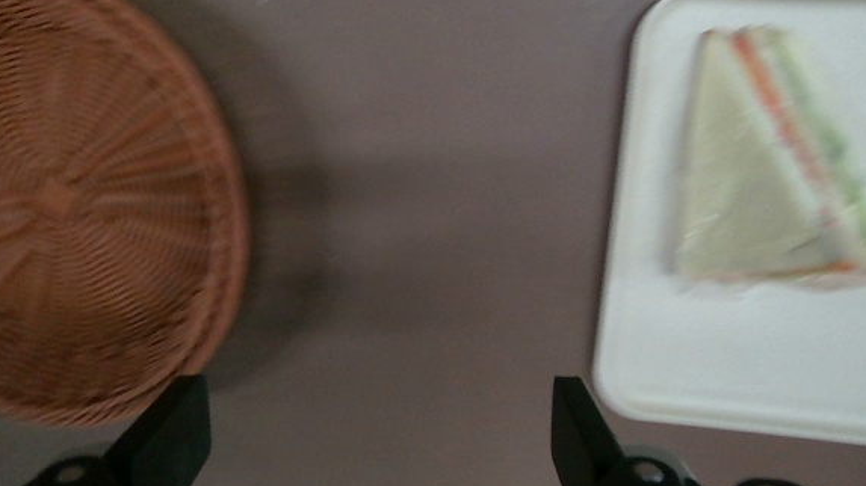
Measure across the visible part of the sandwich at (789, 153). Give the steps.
Actual span ≈ 14.3 cm
Opposite edges: (789, 32), (789, 276)
Apparent span = 276 − 32 = 244 px
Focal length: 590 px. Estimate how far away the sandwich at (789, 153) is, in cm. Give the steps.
Depth = focal length × actual span / apparent span = 590 × 14.3 / 244 = 34.6 cm
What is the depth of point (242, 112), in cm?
37.6
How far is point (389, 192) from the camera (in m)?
0.38
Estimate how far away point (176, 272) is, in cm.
39.0
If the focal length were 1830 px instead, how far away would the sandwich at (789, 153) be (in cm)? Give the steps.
Depth = focal length × actual span / apparent span = 1830 × 14.3 / 244 = 107.2 cm
